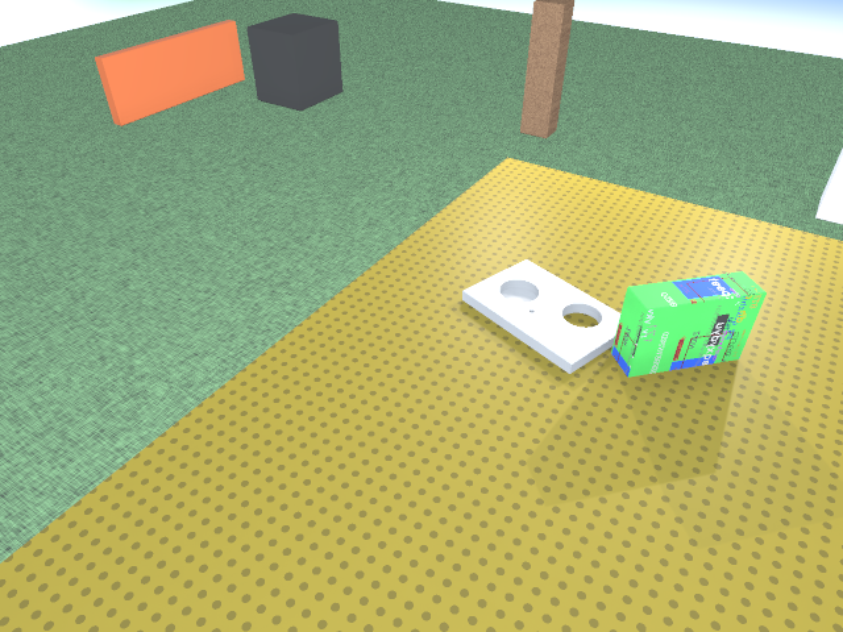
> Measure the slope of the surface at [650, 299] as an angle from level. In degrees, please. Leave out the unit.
1
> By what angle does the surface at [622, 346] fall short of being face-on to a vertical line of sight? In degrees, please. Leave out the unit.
90
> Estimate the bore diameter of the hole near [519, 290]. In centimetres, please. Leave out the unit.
4.2
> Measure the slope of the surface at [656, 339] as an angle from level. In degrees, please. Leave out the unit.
90
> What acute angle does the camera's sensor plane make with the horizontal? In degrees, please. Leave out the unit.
52
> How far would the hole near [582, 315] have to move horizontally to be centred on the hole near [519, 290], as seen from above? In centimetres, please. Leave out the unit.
7.2
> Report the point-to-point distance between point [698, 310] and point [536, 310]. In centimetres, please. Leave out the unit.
15.6
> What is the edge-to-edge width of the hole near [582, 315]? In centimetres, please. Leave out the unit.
4.0
